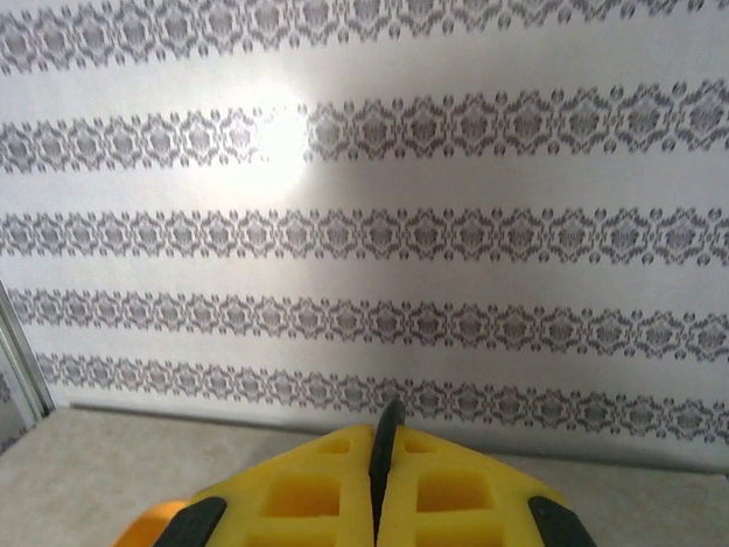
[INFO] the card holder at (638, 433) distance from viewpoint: no card holder visible
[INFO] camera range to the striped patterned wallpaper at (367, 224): 61.2 centimetres
